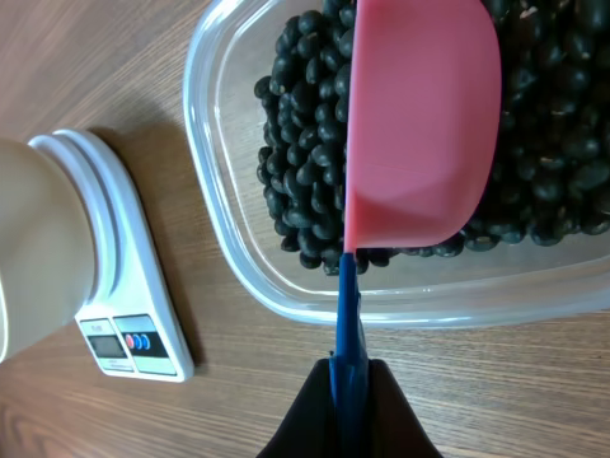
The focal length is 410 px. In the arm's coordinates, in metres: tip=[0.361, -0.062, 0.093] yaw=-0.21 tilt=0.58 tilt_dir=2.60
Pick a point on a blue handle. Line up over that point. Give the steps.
Blue handle: at (350, 360)
Where the gripper would land: (410, 324)
Gap right in the picture ≈ 0.008 m (measured parallel to the ground, though from here the point appears left of the landing spot)
Gap up in the picture ≈ 0.015 m (measured parallel to the ground, though from here the point appears below the landing spot)
Picture right, in the arm's axes = (cos(yaw), sin(yaw)) = (cos(-0.21), sin(-0.21)) = (0.978, -0.208)
Picture up, in the arm's axes = (-sin(yaw), cos(yaw)) = (0.208, 0.978)
Move = gap right × picture right + gap up × picture up = 0.008 × (0.978, -0.208) + 0.015 × (0.208, 0.978) = (0.011, 0.013) m
Target = tip + move = (0.361, -0.062) + (0.011, 0.013) = (0.372, -0.049) m
Length of the move = √(0.011² + 0.013²) = 0.017 m
Lined up before the move (within 0.02 m)? 0.017 < 0.02, so yes
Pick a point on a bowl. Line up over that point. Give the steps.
Bowl: at (519, 284)
Where the gripper would land: (410, 324)
Gap right in the picture ≈ 0.028 m
Gap up in the picture ≈ 0.018 m
Picture right, in the arm's axes = (cos(yaw), sin(yaw)) = (cos(-0.21), sin(-0.21)) = (0.978, -0.208)
Picture up, in the arm's axes = (-sin(yaw), cos(yaw)) = (0.208, 0.978)
Move = gap right × picture right + gap up × picture up = 0.028 × (0.978, -0.208) + 0.018 × (0.208, 0.978) = (0.031, 0.012) m
Target = tip + move = (0.361, -0.062) + (0.031, 0.012) = (0.392, -0.050) m
Length of the move = √(0.031² + 0.012²) = 0.033 m
Lined up before the move (within 0.02 m)? 0.033 ≥ 0.02, so no
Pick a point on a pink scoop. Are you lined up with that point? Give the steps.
Pink scoop: at (426, 59)
Where the gripper would land: (410, 324)
Gap right in the picture ≈ 0.002 m
Gap up in the picture ≈ 0.073 m
Picture right, in the arm's axes = (cos(yaw), sin(yaw)) = (cos(-0.21), sin(-0.21)) = (0.978, -0.208)
Picture up, in the arm's axes = (-sin(yaw), cos(yaw)) = (0.208, 0.978)
Move = gap right × picture right + gap up × picture up = 0.002 × (0.978, -0.208) + 0.073 × (0.208, 0.978) = (0.017, 0.071) m
Target = tip + move = (0.361, -0.062) + (0.017, 0.071) = (0.378, 0.009) m
Length of the move = √(0.017² + 0.071²) = 0.073 m
Lined up (within 0.02 m)? 0.073 ≥ 0.02, so no
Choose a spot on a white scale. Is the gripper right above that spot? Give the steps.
White scale: at (126, 317)
Where the gripper would land: (410, 324)
Gap right in the picture ≈ -0.275 m
Gap up in the picture ≈ -0.097 m
Picture right, in the arm's axes = (cos(yaw), sin(yaw)) = (cos(-0.21), sin(-0.21)) = (0.978, -0.208)
Picture up, in the arm's axes = (-sin(yaw), cos(yaw)) = (0.208, 0.978)
Move = gap right × picture right + gap up × picture up = -0.275 × (0.978, -0.208) + (-0.097) × (0.208, 0.978) = (-0.289, -0.038) m
Target = tip + move = (0.361, -0.062) + (-0.289, -0.038) = (0.072, -0.100) m
Length of the move = √((-0.289)² + (-0.038)²) = 0.291 m
Lined up (within 0.02 m)? 0.291 ≥ 0.02, so no
